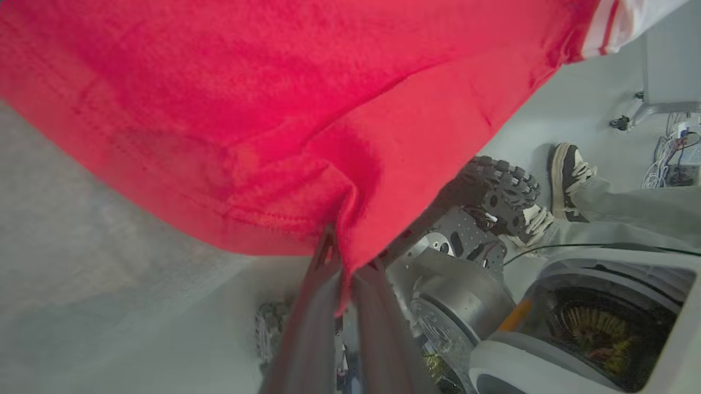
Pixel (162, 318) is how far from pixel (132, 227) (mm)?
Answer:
Approx. 55 millimeters.
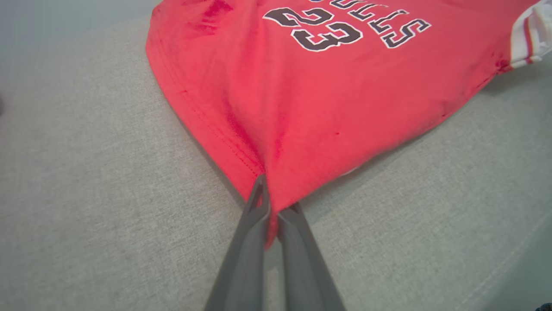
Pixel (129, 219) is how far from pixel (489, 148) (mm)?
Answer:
Approx. 263 millimeters.
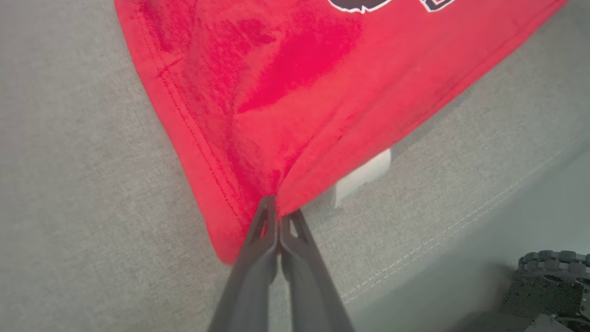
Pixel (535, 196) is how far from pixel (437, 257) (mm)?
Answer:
Approx. 109 millimeters.
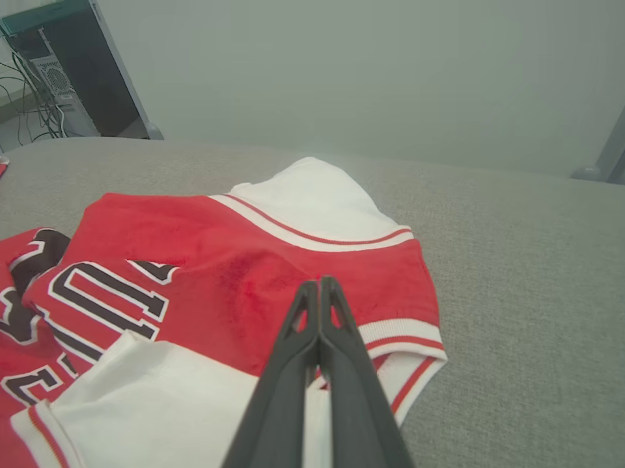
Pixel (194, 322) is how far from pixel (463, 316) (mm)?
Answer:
Approx. 144 millimeters.
